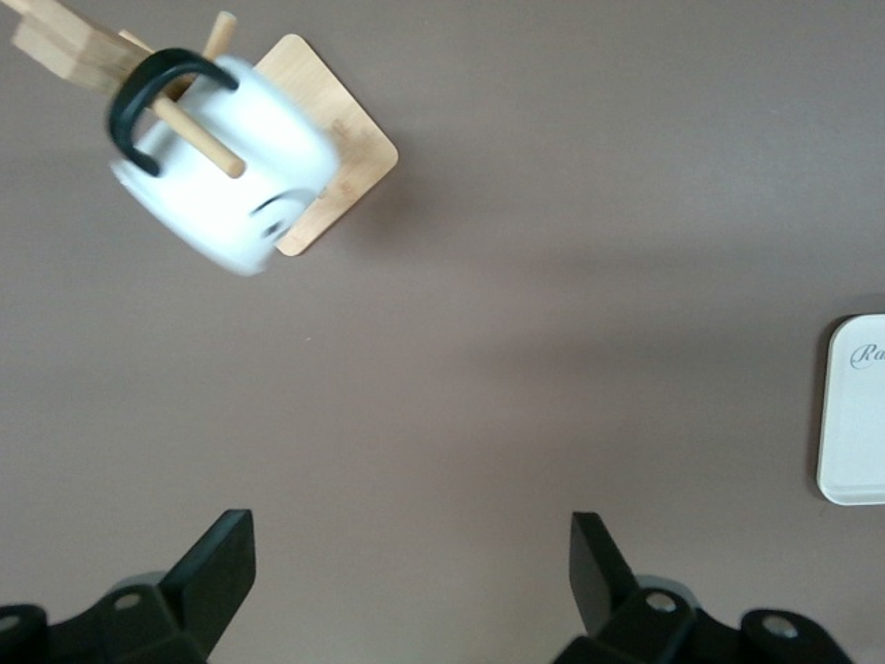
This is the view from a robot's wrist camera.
[INFO] EE-frame vertical error the black handle: up: 17.6 centimeters
[INFO] the black handle left-right relation to gripper: left
[INFO] estimated depth of the black handle: 24.0 centimeters
